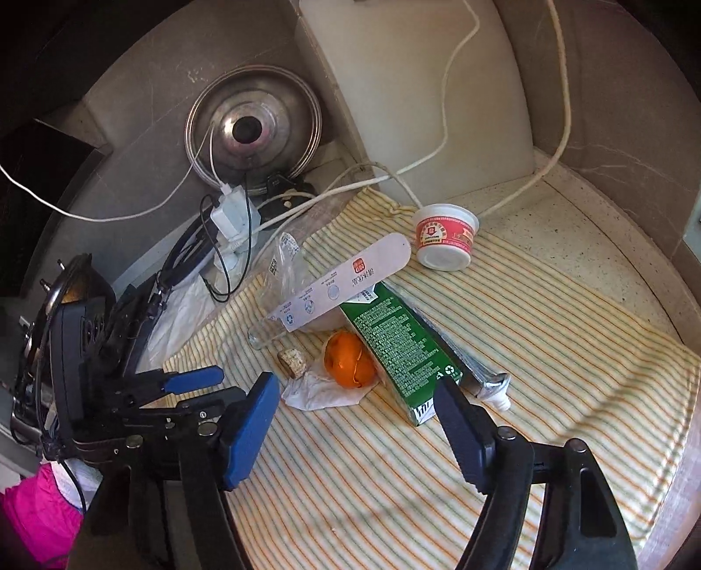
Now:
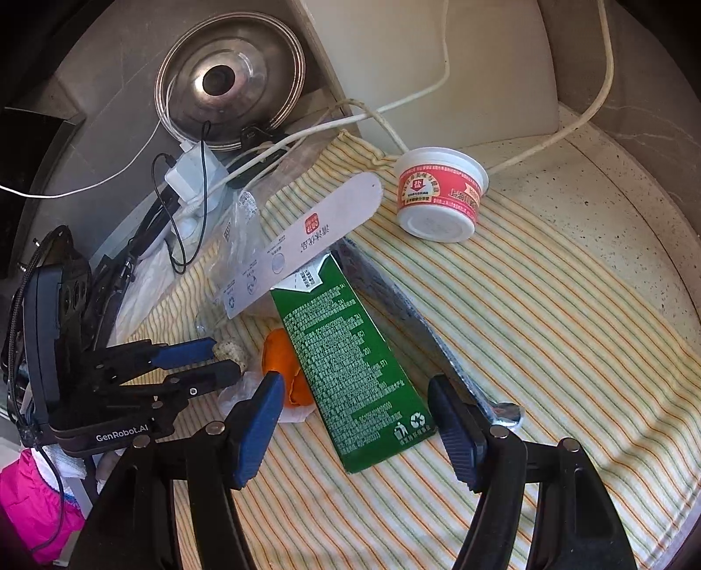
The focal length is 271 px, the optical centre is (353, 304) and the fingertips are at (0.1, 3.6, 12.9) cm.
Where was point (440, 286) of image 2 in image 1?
[448, 301]
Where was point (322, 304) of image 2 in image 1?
[380, 309]
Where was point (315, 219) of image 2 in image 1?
[361, 263]
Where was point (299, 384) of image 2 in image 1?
[360, 369]
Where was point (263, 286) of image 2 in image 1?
[322, 307]
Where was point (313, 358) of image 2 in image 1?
[379, 342]
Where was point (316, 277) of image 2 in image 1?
[373, 294]
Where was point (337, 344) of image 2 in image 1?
[393, 332]
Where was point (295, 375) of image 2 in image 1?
[357, 360]
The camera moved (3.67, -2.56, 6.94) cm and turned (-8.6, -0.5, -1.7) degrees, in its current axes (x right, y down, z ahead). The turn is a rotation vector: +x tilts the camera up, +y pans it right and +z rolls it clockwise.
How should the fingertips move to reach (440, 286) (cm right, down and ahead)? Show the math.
In image 1: (448, 301)
Lens distortion: small
Corrected for the turn = (448, 301) rotated by (8.6, 0.5, 1.7) degrees = (453, 263)
Parallax in y = 263 - 286 = -23 px
Pixels from centre = 263 - 304 = -41 px
Depth = (focal length * move down - pixels from centre * move ahead) / parallax = (271 * (-2.56) - (-41) * 6.94) / (-23) = (-693.76 - (-284.54)) / (-23) = -409.22 / (-23) = 17.8 cm
Right of the camera ~ 5.9 cm
Down from the camera ~ -1.2 cm
From the fingertips = (right, down, depth) - fingertips = (5.9, -1.2, 17.8) - (0.1, 3.6, 12.9) = (5.8, -4.8, 4.9) cm
Between the fingers? no
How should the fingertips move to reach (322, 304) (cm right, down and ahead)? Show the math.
In image 1: (380, 309)
Lens distortion: small
Corrected for the turn = (380, 309) rotated by (8.6, 0.5, 1.7) degrees = (383, 269)
Parallax in x = 383 - 322 = 61 px
Pixels from centre = 383 - 353 = 30 px
Depth = (focal length * move right - pixels from centre * move ahead) / parallax = (271 * 3.67 - 30 * 6.94) / 61 = (994.57 - 208.2) / 61 = 786.37 / 61 = 12.9 cm
Right of the camera = (x - centre x) * depth / focal length = (322 - 353) * 12.9 / 271 = -1.5 cm
Down from the camera = (y - centre y) * depth / focal length = (304 - 304) * 12.9 / 271 = 0.0 cm
From the fingertips = (right, down, depth) - fingertips = (-1.5, 0.0, 12.9) - (0.1, 3.6, 12.9) = (-1.6, -3.6, 0.0) cm
Between the fingers? no
